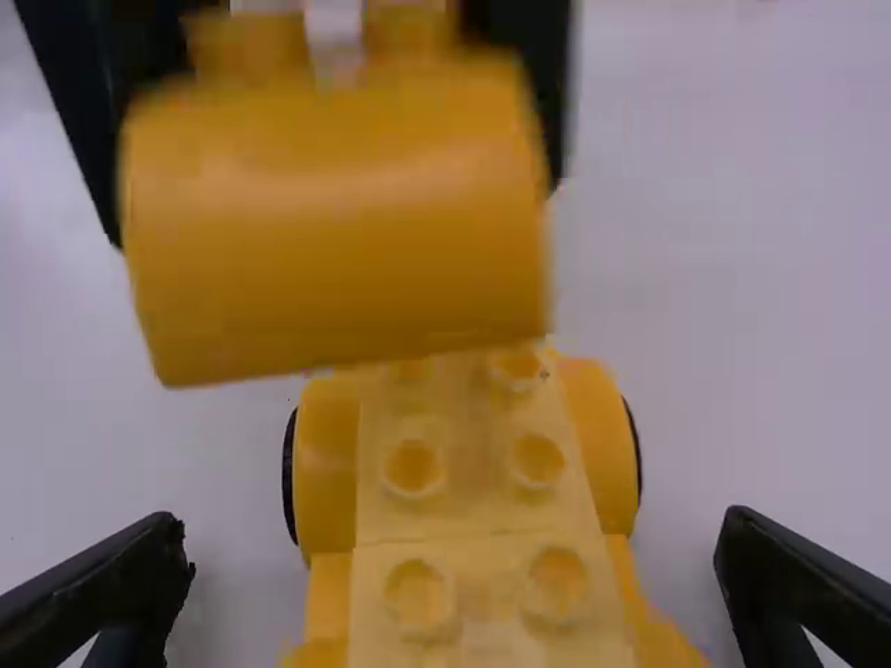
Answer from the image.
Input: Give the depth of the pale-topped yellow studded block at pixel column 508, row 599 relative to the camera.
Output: 6.0cm.
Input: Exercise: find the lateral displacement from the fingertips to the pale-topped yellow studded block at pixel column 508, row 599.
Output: Right by 0.6cm.
